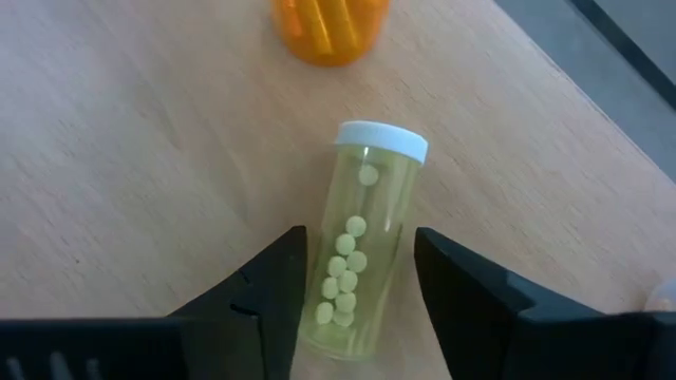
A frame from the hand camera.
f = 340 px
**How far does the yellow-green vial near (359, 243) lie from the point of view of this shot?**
That's 91 mm.

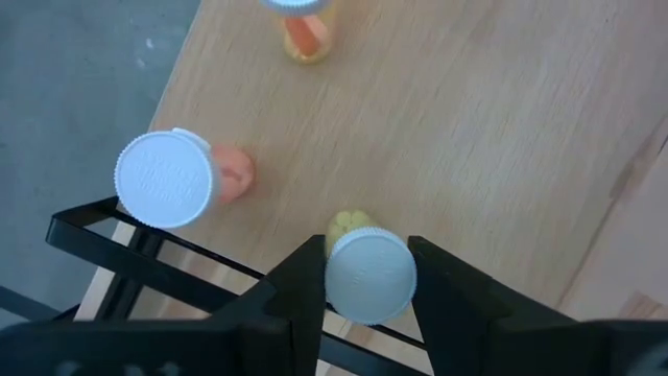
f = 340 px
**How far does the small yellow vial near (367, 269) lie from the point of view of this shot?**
That's 93 mm.

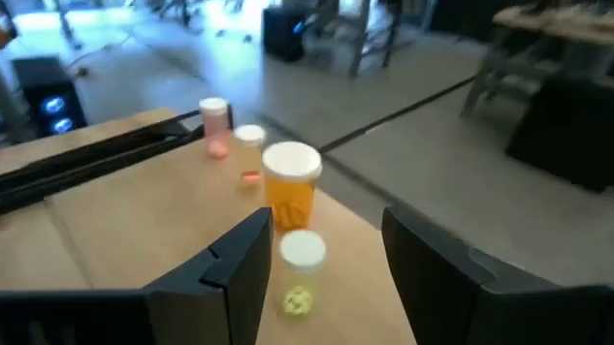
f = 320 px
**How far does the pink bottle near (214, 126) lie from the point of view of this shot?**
That's 314 mm.

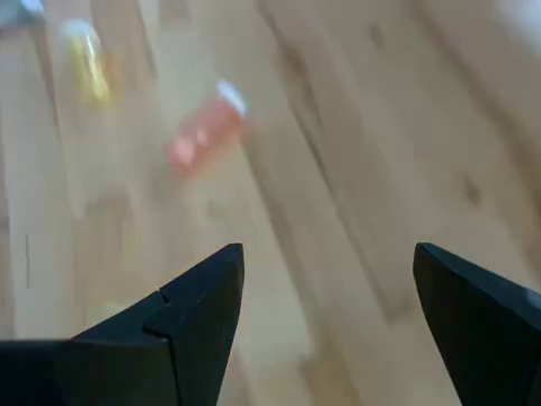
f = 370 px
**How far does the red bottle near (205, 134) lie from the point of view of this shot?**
That's 261 mm.

